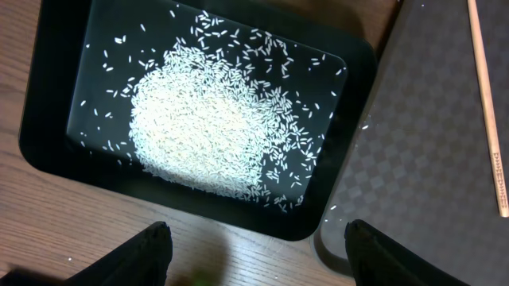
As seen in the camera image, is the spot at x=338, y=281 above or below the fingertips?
In the camera image, the spot at x=338, y=281 is below the fingertips.
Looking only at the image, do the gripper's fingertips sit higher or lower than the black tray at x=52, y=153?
In the image, the gripper's fingertips appear lower than the black tray at x=52, y=153.
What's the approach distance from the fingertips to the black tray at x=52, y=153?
Approximately 5 in.
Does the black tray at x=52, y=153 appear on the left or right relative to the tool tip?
From what I can see, left.
